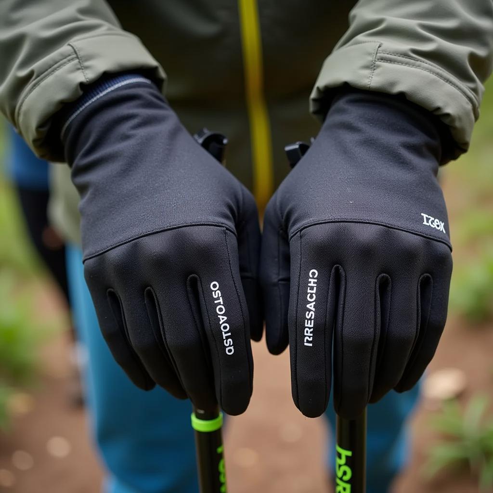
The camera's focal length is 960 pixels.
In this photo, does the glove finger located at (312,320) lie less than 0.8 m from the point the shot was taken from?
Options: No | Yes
Yes
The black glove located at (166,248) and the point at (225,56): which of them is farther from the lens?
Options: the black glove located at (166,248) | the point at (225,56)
the point at (225,56)
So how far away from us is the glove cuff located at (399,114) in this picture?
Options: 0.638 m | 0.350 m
0.638 m
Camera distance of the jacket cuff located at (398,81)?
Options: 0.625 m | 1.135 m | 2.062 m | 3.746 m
0.625 m
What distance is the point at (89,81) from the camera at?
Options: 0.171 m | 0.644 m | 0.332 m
0.644 m
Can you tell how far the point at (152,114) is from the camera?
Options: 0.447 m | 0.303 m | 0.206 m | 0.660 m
0.660 m
